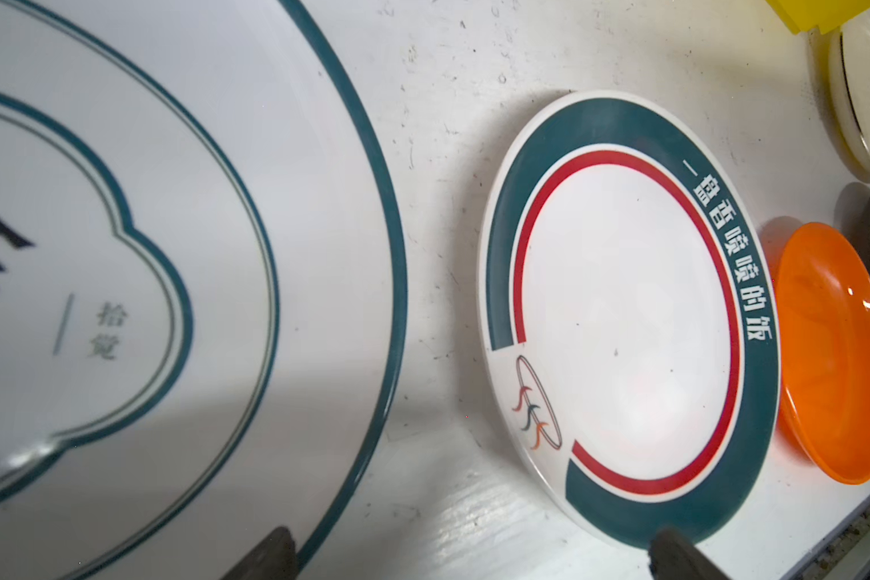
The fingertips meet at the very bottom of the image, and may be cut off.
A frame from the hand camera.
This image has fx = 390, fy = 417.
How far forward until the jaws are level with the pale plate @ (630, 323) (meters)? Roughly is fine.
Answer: That'd be 0.10 meters.
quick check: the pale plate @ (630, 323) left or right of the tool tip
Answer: Right!
